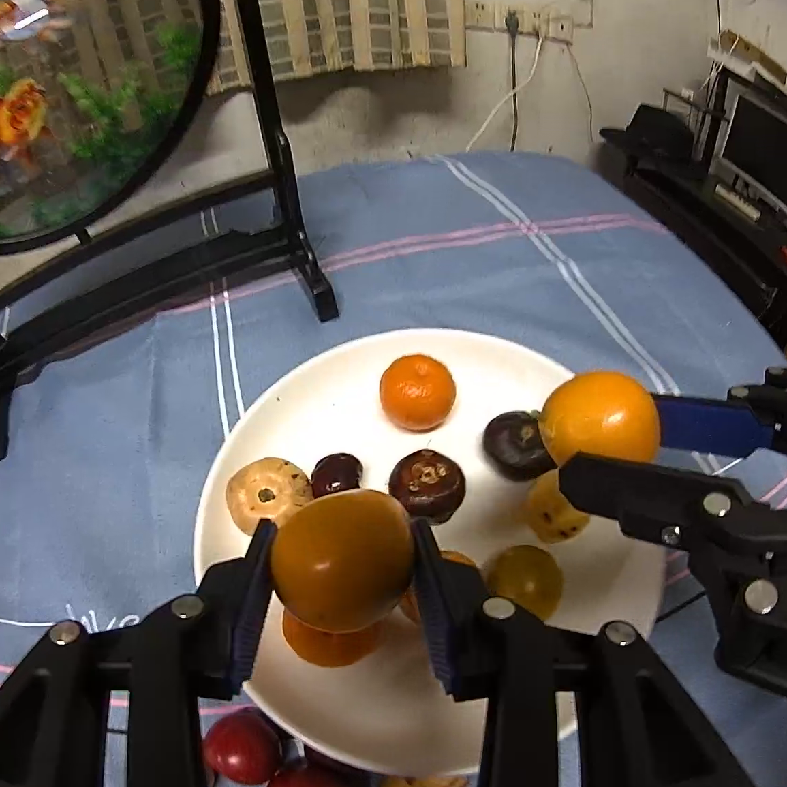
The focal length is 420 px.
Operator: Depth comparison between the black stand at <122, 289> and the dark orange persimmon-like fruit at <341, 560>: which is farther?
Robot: The black stand
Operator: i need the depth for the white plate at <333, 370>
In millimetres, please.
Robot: 264 millimetres
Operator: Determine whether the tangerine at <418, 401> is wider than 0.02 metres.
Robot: Yes
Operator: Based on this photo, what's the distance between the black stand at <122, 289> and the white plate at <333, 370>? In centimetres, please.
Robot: 21.1 centimetres
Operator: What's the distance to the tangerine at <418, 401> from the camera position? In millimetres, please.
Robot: 233 millimetres
